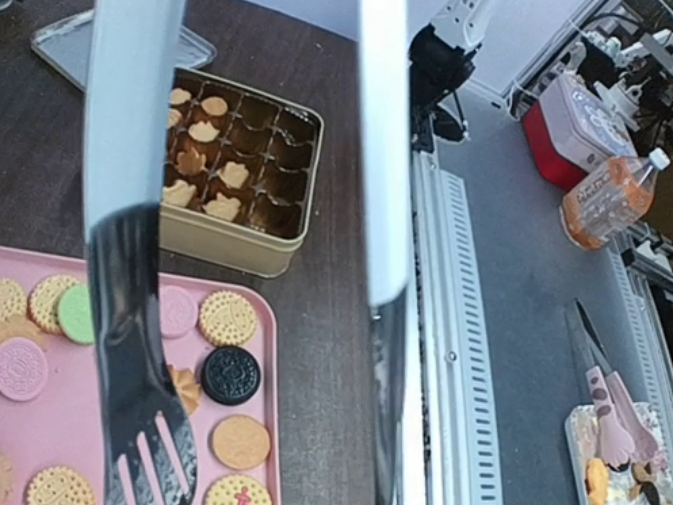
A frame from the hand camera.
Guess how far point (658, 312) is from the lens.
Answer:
approx. 27.9 in
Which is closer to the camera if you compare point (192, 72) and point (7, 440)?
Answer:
point (7, 440)
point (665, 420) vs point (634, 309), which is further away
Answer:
point (634, 309)
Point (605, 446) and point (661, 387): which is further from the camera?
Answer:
point (661, 387)
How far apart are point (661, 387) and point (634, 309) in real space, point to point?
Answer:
approx. 5.6 in
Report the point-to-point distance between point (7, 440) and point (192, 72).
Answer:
approx. 14.7 in
